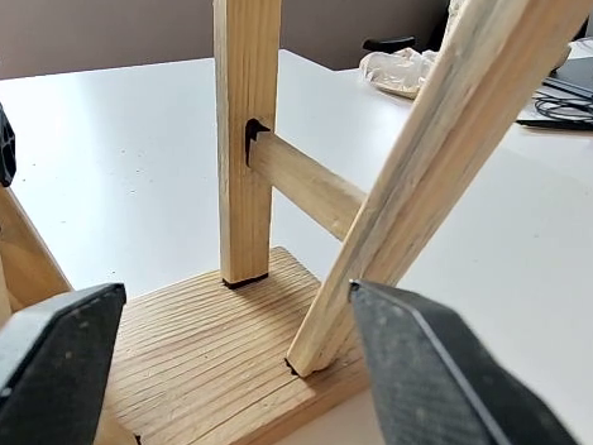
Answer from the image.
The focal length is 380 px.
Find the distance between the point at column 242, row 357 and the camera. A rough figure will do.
23cm.
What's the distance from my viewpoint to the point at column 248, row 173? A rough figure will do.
25cm.
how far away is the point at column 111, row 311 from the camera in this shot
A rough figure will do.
9cm.
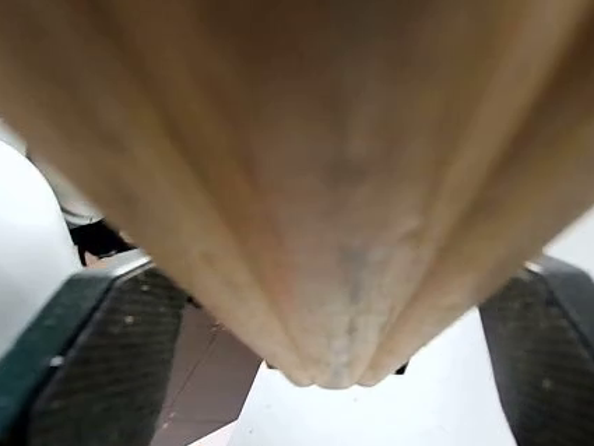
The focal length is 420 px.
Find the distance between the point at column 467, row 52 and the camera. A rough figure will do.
5cm.
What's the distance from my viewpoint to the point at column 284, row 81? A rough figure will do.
5cm.
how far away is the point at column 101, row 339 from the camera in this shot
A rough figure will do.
7cm.
